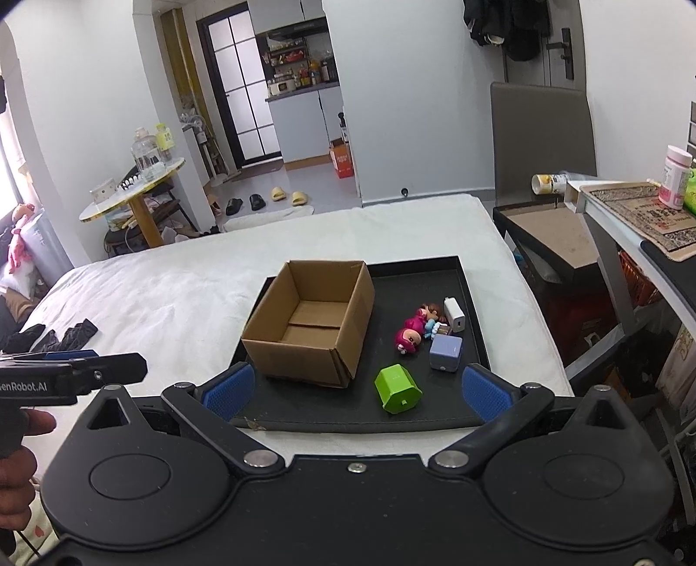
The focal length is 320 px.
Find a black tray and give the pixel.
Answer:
[435,285]

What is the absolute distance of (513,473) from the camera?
0.05m

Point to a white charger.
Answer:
(453,315)

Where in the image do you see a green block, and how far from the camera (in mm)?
(397, 389), 388 mm

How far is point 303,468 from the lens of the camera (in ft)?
0.18

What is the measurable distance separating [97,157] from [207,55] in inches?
75.11

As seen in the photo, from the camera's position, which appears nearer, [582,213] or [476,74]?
[582,213]

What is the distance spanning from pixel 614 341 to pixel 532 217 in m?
0.39

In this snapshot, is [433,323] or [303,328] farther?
[303,328]

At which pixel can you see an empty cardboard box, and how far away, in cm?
[311, 322], 55.7 cm

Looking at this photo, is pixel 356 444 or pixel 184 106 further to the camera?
pixel 184 106

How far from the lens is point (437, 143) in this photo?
63.69 inches

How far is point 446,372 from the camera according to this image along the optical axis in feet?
1.47

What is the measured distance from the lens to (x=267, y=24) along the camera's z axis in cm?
206.6

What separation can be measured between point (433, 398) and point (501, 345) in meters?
0.14

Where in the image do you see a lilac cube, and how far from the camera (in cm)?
(445, 353), 42.5 cm

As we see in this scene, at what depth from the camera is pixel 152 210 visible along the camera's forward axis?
1533mm

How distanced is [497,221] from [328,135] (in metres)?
2.28

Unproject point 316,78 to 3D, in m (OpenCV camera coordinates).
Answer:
(-0.377, -1.946, 2.541)

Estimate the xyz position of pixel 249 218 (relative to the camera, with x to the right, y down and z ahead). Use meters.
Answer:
(-0.742, -0.476, 2.098)

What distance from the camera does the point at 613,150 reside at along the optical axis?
27.09 inches

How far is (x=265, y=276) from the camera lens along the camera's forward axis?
0.73 metres
